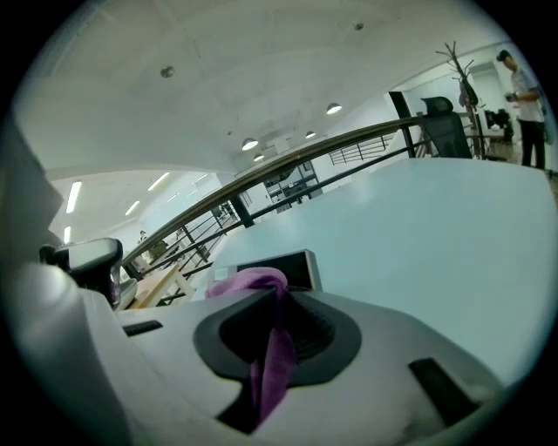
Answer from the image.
<question>Is the gap between the camera and the spot at pixel (x=331, y=146) smaller than 2 m? True or false?</question>
<answer>True.</answer>
<question>what depth is the spot at pixel (x=182, y=245) at
In m, please. Digits only.</question>
<answer>2.11</answer>
<question>Camera-to-spot at pixel (x=255, y=104) range (m)? Digits only.</question>
<answer>3.19</answer>
<question>I want the depth gap: how far behind the spot at pixel (x=305, y=153) is the spot at pixel (x=195, y=117) (m)? Digits only.</question>
<answer>1.75</answer>
<question>Tell me the distance from the viewpoint to the spot at pixel (x=193, y=163). In m, please. Digits only.</question>
<answer>3.09</answer>
<question>Need depth of the spot at pixel (x=252, y=144) from the camera. In m, please. Digits only.</question>
<answer>3.79</answer>
<question>Kindly provide the distance between the spot at pixel (x=331, y=146) and the spot at pixel (x=255, y=104). In m, please. Digits only.</question>
<answer>4.07</answer>
